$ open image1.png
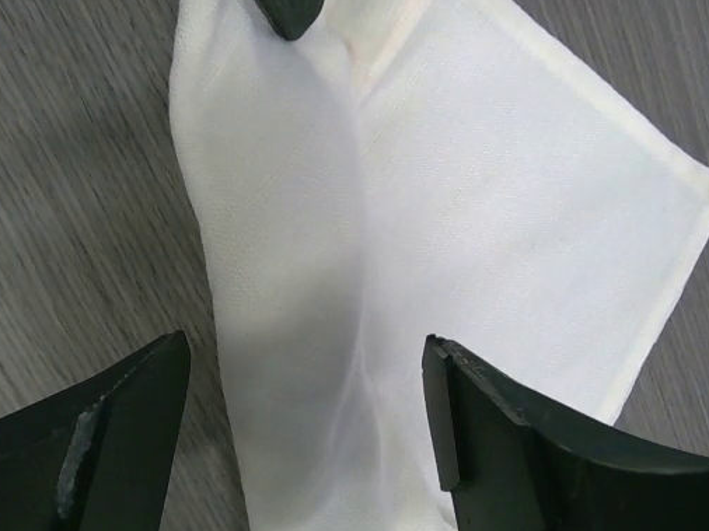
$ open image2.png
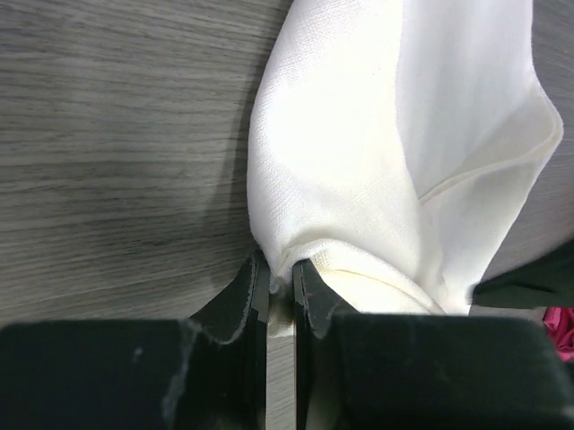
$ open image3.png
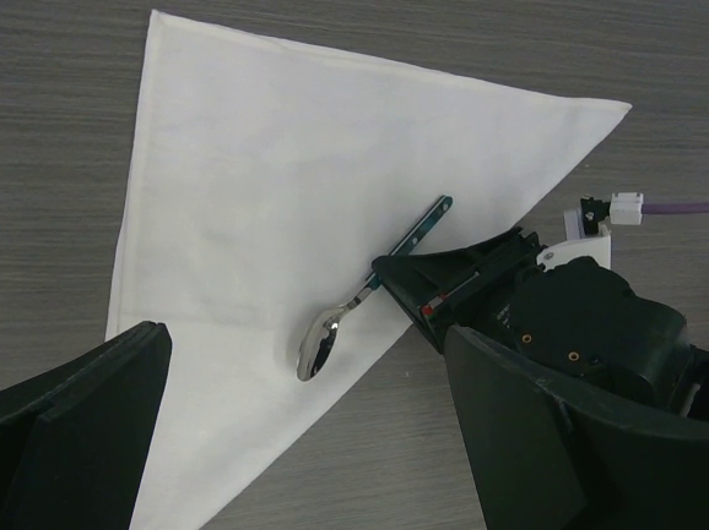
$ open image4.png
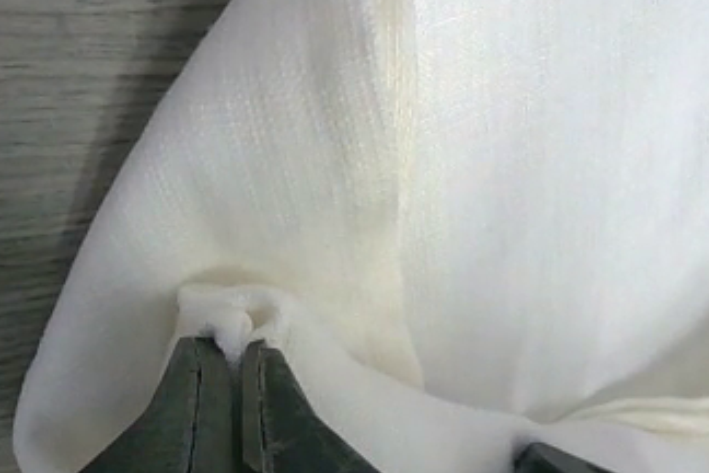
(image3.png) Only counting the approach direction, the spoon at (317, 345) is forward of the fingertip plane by 0.12 m.
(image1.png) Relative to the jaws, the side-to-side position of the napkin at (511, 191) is 0.08 m to the right.
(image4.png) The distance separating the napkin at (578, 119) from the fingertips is 0.11 m.
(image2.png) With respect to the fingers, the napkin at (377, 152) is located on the right.
